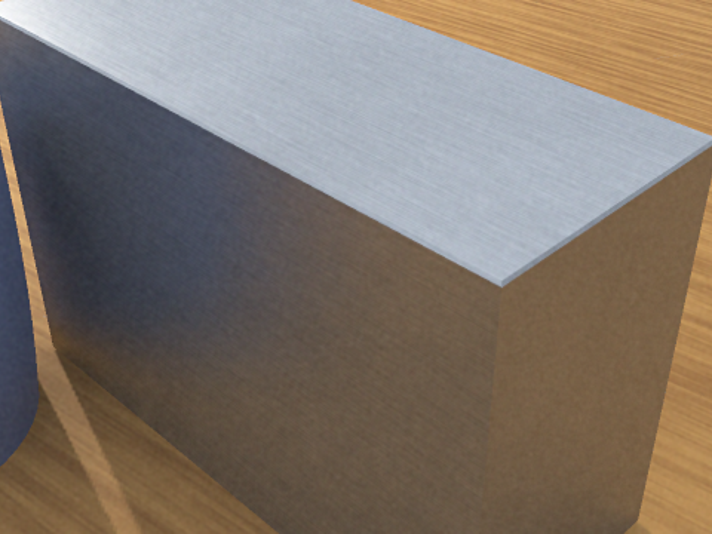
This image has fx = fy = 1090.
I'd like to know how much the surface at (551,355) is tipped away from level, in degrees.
about 90 degrees
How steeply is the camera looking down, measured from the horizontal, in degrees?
about 36 degrees
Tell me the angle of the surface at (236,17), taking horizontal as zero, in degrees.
about 0 degrees
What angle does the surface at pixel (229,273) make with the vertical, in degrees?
about 0 degrees
